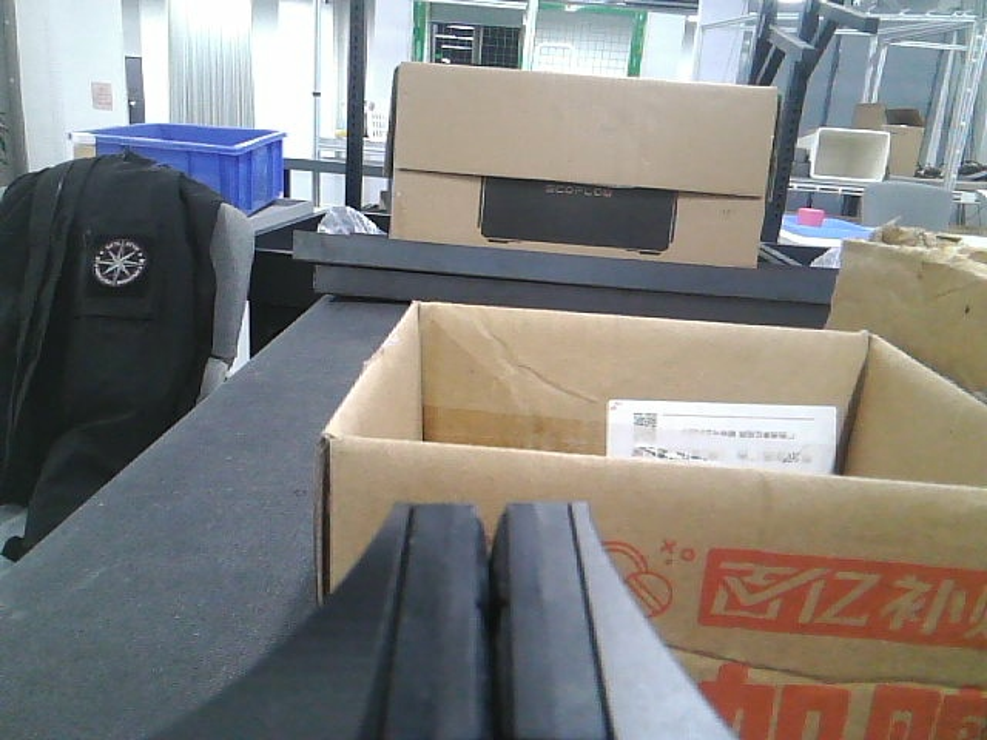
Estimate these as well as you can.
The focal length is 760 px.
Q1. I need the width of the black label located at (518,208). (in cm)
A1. 7.8 cm

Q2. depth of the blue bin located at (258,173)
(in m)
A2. 1.816 m

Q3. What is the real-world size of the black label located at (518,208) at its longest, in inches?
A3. 9.8 in

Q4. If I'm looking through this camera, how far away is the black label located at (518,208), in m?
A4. 1.014 m

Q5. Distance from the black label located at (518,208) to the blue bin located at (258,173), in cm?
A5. 100.7 cm

